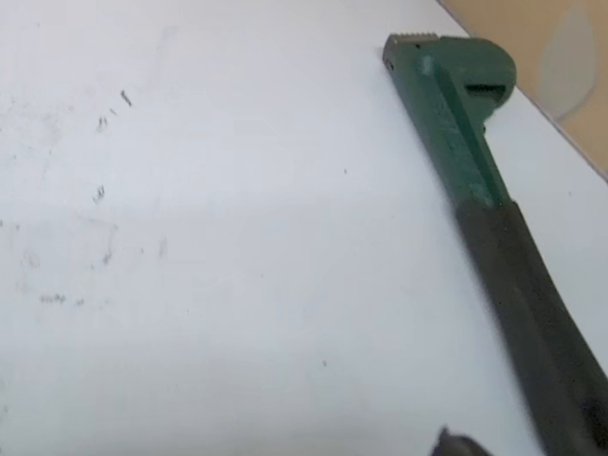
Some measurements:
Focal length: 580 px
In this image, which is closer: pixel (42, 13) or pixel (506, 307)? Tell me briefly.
Of pixel (42, 13) and pixel (506, 307), the camera is closer to pixel (506, 307).
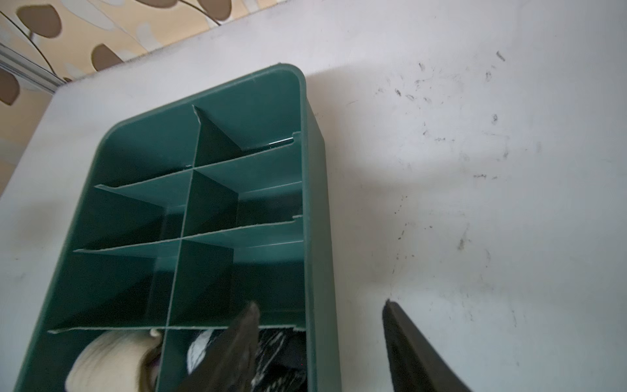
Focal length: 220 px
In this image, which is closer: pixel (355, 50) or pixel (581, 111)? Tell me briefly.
Of pixel (355, 50) and pixel (581, 111), the camera is closer to pixel (581, 111).
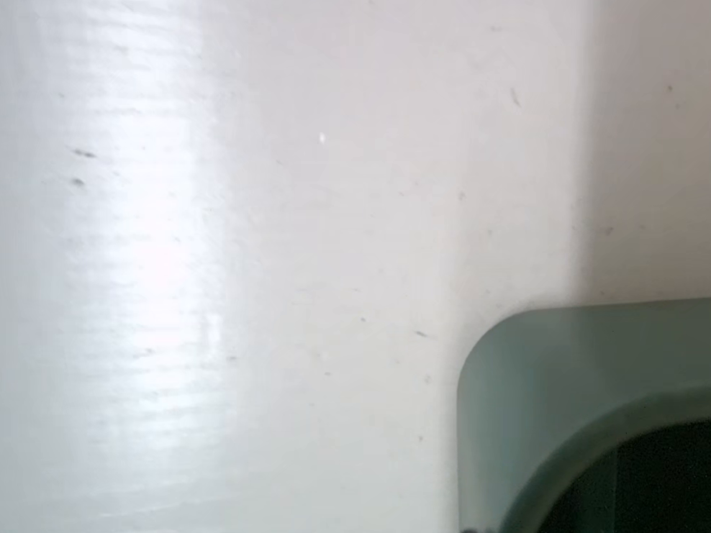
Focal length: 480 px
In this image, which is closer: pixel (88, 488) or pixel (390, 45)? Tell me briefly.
Of pixel (88, 488) and pixel (390, 45), the camera is closer to pixel (390, 45).
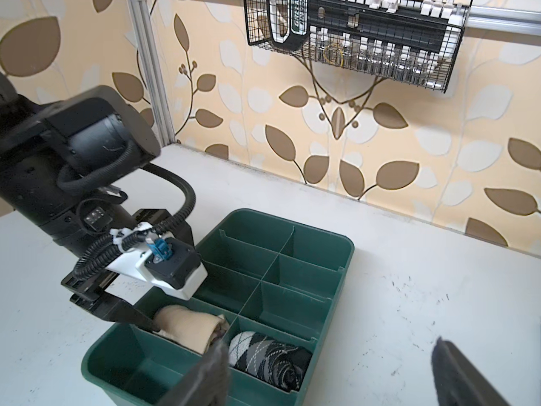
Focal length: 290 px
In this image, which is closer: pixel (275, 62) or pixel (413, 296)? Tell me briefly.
Of pixel (275, 62) and pixel (413, 296), the camera is closer to pixel (413, 296).
